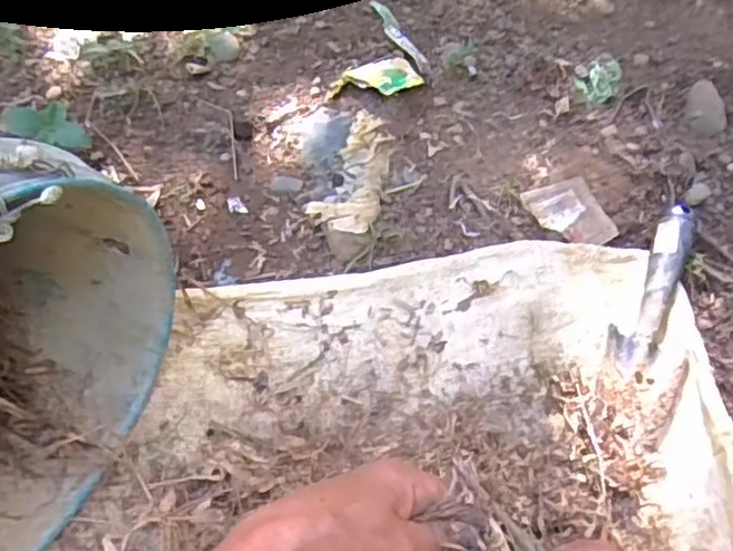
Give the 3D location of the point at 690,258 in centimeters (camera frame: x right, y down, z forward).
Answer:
(29.0, -1.5, 61.5)

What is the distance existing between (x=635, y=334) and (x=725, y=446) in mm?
110

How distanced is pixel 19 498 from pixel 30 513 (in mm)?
15

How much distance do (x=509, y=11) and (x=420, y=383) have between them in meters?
0.455

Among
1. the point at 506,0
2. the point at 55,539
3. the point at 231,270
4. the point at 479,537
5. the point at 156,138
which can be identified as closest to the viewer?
the point at 479,537

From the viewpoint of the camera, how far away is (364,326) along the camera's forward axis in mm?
591

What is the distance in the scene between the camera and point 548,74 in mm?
731

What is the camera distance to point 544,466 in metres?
0.531

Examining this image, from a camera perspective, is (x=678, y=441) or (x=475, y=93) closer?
(x=678, y=441)

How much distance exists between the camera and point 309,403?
56.9 centimetres

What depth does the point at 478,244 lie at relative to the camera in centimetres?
63.8

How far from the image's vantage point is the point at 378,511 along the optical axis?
1.058ft

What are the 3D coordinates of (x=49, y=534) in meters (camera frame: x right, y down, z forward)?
(-0.228, 0.186, 0.494)

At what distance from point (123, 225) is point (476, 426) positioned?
0.991 feet

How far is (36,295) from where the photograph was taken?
1.801 feet

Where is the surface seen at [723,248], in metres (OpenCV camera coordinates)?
(0.331, -0.025, 0.635)

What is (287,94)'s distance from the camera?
71.4 cm

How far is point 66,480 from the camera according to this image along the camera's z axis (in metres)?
0.516

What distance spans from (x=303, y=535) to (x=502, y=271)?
35.5 cm

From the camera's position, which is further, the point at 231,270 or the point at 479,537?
the point at 231,270

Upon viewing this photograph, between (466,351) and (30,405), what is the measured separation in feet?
1.153

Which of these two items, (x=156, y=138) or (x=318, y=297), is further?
(x=156, y=138)

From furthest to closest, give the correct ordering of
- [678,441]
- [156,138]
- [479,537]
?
1. [156,138]
2. [678,441]
3. [479,537]
